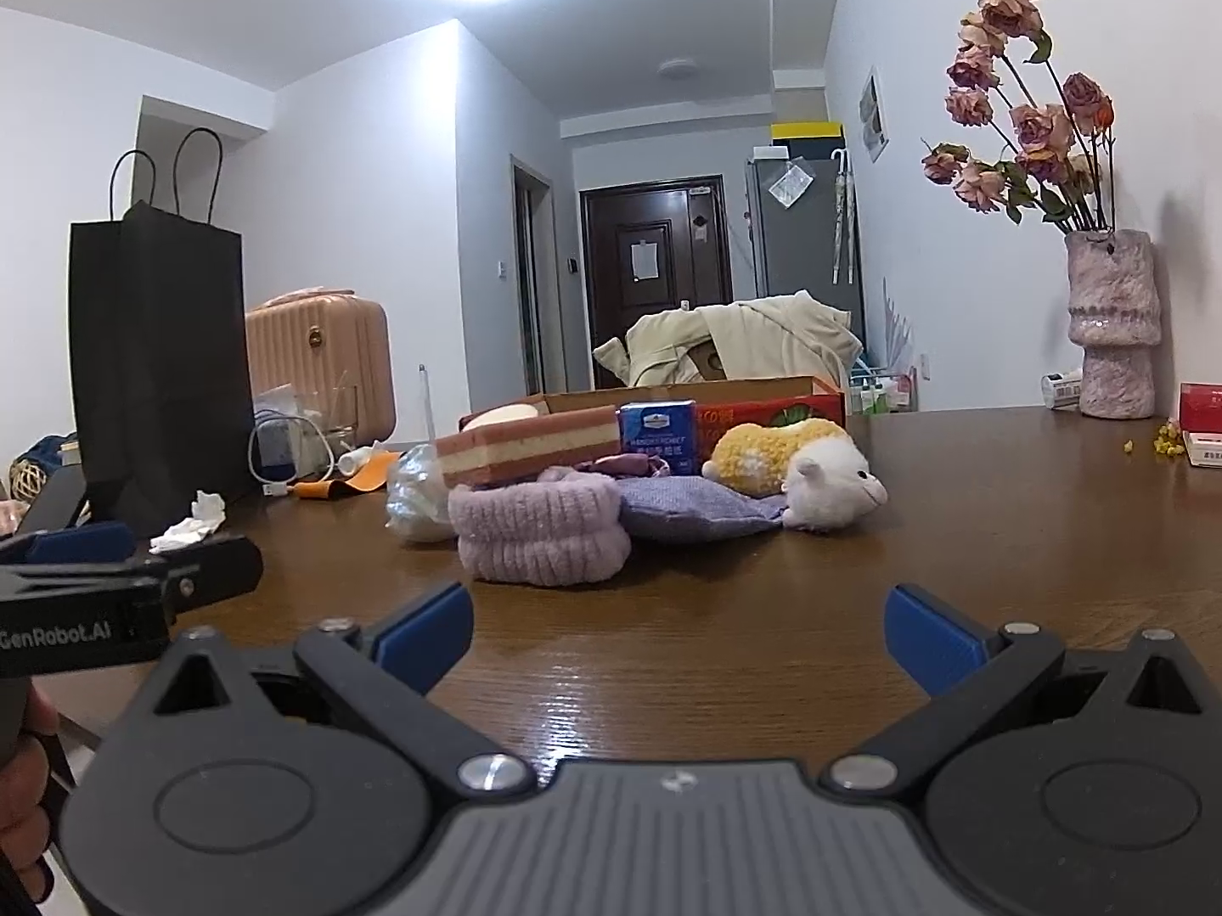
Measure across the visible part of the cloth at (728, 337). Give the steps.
Actual span ≈ 52.2 cm
Edge pixels: (627, 337), (858, 339)
Span in pixels = sqrt((858 - 627)^2 + (339 - 337)^2) = 231 px
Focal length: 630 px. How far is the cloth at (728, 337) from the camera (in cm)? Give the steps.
Depth = focal length * actual span / span in pixels = 630 * 52.2 / 231 = 142.4 cm
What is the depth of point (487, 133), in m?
3.217
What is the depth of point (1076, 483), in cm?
42.7
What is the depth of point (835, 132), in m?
3.104
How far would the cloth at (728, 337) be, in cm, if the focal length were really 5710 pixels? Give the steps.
Depth = focal length * actual span / span in pixels = 5710 * 52.2 / 231 = 1290.3 cm
